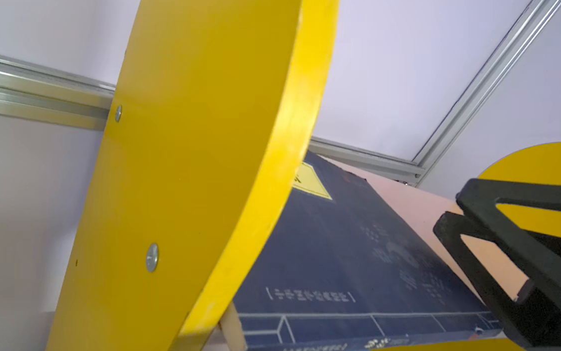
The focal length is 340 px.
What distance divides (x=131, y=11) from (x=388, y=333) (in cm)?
26.5

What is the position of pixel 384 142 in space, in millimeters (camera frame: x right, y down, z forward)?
(171, -50, 639)

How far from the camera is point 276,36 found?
0.290 ft

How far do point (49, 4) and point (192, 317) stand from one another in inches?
9.30

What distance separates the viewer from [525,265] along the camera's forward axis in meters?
0.183

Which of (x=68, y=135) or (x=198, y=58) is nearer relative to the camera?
(x=198, y=58)

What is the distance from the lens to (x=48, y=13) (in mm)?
220

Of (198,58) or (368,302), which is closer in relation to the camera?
(198,58)

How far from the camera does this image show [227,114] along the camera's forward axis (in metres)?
0.100

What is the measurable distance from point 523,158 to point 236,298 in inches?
19.94

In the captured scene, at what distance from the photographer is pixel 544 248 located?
0.182 metres

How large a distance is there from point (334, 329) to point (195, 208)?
0.066 metres

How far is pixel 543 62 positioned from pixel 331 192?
0.602 meters

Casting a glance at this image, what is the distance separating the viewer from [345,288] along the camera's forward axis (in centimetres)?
15.1

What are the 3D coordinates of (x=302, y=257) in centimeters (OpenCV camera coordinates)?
(0.8, 3.4, 14.9)

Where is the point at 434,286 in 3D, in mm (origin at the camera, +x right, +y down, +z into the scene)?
(83, 59, 205)

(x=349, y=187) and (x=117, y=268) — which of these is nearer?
(x=117, y=268)

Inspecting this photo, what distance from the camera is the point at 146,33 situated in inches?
7.58

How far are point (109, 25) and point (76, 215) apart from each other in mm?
178

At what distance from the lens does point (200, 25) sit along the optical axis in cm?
12.9

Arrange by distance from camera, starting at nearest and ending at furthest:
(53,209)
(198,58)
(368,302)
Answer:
(198,58) → (368,302) → (53,209)

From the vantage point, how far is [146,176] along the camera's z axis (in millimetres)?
147

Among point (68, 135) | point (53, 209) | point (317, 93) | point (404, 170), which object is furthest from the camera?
point (404, 170)
